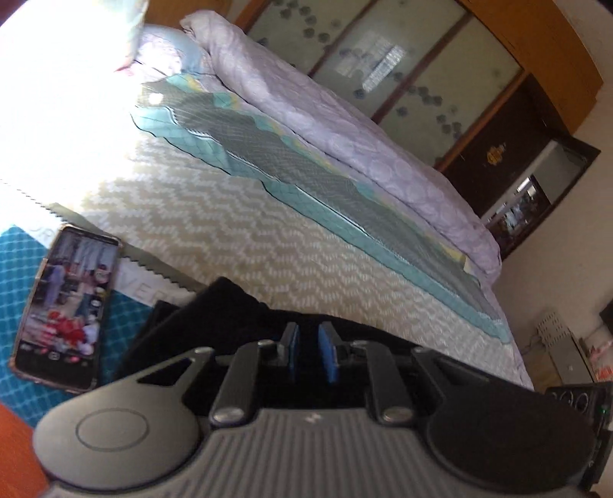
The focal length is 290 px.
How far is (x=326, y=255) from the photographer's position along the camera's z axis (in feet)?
1.542

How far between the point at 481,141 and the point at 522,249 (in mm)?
1002

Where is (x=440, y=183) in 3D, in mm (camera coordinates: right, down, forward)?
(648, -412, 1315)

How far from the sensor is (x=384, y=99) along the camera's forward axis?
74.88 inches

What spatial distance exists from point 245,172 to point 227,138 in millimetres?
114

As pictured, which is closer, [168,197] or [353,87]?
[168,197]

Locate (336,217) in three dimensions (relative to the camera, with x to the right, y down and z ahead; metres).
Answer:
(0.047, -0.098, 0.594)

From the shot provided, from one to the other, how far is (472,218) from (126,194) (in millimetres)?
1436

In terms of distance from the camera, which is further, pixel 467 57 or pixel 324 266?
pixel 467 57

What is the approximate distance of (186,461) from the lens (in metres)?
0.043

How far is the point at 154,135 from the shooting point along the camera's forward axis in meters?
0.393

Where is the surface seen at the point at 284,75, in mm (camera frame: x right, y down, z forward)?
(-135, -874, 1107)

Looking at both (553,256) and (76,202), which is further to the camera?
(553,256)

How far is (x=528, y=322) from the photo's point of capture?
5.116 feet

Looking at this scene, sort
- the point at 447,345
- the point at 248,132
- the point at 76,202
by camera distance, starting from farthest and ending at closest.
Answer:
the point at 248,132, the point at 447,345, the point at 76,202

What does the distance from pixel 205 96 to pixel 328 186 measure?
395 mm

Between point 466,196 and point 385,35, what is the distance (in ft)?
5.416

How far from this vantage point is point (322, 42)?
5.422 ft

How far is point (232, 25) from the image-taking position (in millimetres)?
811

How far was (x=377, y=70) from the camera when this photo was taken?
1760mm

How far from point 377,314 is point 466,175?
95.82 inches

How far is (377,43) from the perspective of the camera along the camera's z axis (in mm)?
1625

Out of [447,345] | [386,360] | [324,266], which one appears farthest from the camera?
[447,345]
